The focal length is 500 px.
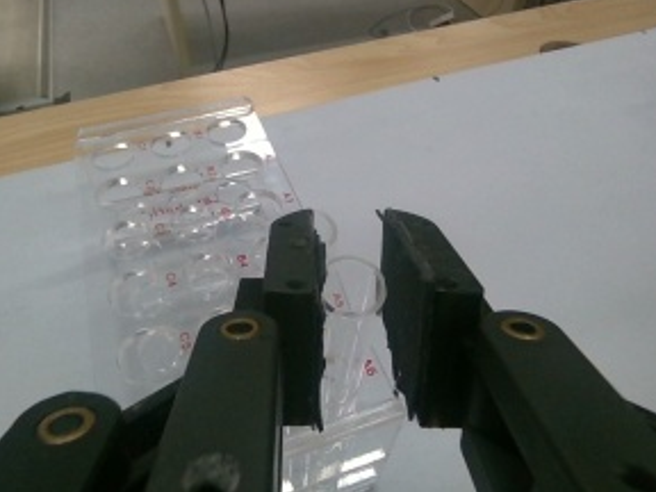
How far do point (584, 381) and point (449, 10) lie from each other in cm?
213.7

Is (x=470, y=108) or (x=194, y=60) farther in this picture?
(x=194, y=60)

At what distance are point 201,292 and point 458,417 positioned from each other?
97 millimetres

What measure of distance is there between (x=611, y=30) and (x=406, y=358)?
0.503m

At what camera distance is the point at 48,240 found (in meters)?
0.258

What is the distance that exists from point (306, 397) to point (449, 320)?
27mm

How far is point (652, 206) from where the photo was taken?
0.292 metres

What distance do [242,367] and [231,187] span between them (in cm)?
13.4

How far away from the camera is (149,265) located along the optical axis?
16.4 cm

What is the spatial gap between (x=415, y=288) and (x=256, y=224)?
0.102 m

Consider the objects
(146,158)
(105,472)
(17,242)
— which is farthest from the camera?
(17,242)

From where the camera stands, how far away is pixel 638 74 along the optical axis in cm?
38.4

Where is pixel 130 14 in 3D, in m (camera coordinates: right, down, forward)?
(-0.771, -0.905, 1.881)

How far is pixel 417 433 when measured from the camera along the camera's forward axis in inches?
7.90

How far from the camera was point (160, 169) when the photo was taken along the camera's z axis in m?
0.195

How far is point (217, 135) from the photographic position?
0.685ft

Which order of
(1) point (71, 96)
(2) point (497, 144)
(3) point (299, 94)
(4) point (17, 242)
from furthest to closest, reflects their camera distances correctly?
1. (1) point (71, 96)
2. (3) point (299, 94)
3. (2) point (497, 144)
4. (4) point (17, 242)

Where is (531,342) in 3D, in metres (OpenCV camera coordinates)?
(0.028, 0.014, 0.071)

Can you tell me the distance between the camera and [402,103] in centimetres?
34.9

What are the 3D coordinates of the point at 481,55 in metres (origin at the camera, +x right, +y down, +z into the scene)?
(0.133, -0.165, 0.436)

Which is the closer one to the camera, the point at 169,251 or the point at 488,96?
the point at 169,251

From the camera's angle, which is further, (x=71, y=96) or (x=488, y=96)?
(x=71, y=96)

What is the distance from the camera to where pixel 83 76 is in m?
1.590
